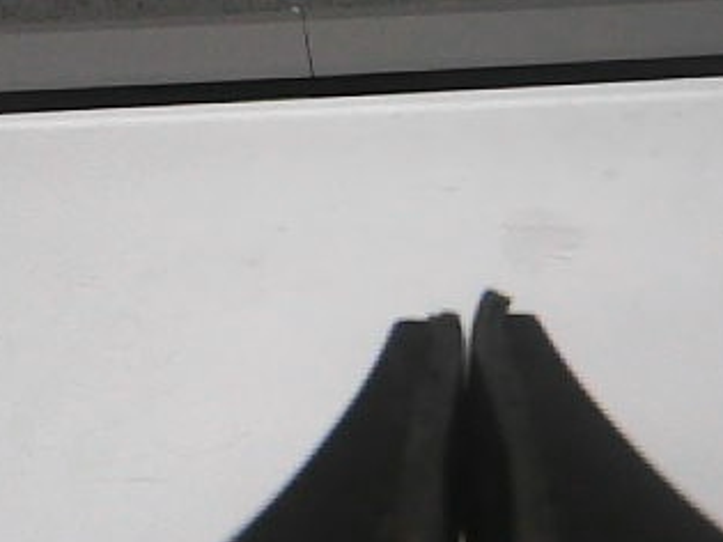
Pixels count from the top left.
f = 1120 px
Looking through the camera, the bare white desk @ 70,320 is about 50.9 cm away.
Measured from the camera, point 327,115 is 60.9 cm away.
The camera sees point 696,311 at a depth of 46.6 cm.
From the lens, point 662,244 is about 50.0 cm away.
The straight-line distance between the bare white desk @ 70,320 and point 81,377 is 3.7 cm.
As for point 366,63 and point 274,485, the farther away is point 366,63.
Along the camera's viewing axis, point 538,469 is 9.0 cm out.
